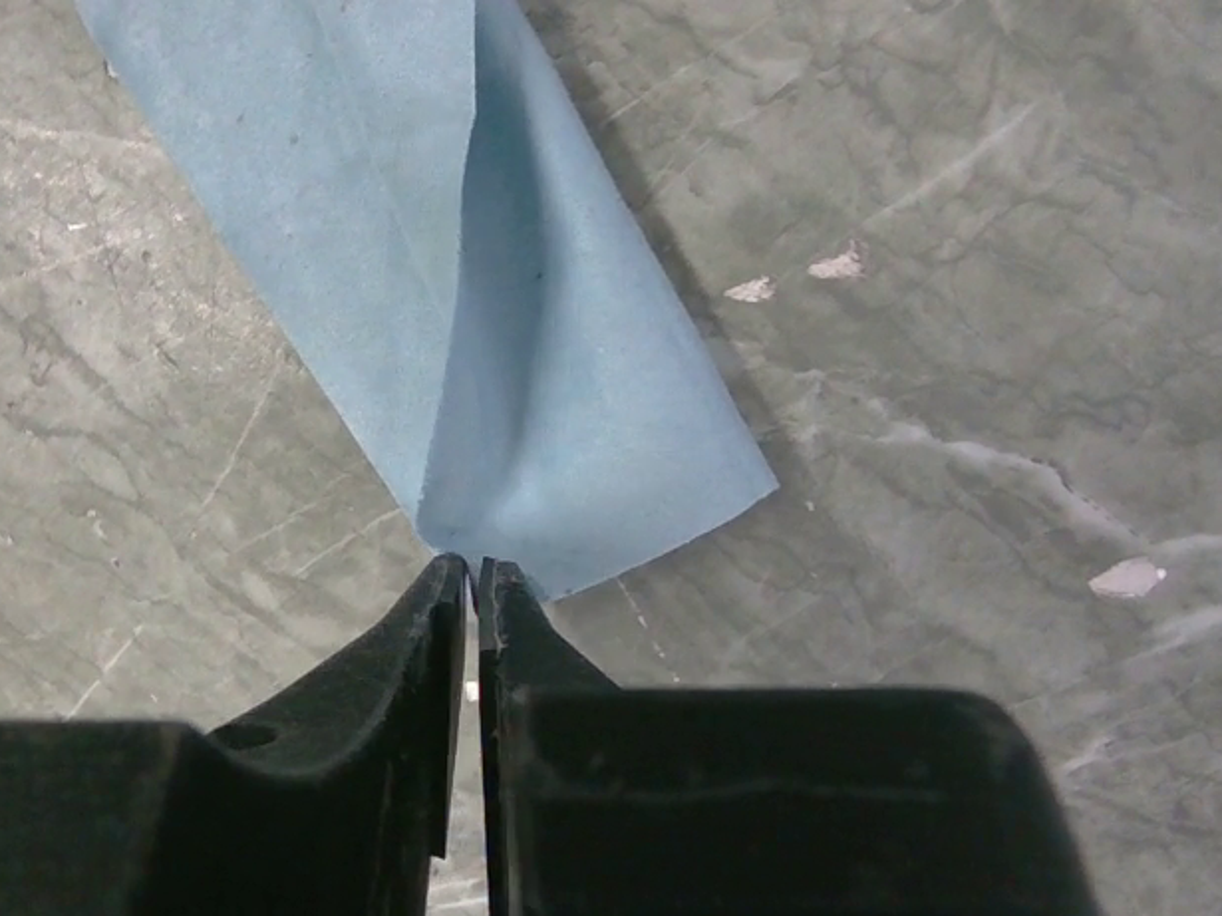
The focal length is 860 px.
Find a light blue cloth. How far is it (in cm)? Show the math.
Position in the image: (364, 120)
Endpoints: (288, 334), (589, 141)
Size in the image = sqrt((589 - 288)**2 + (334 - 141)**2) = 358 px
Real size ~ 6.4 cm
Distance = focal length * real size / size in the image = 860 * 6.4 / 358 = 15.4 cm
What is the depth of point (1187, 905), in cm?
17.1
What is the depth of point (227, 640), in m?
0.182
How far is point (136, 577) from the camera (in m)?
0.180
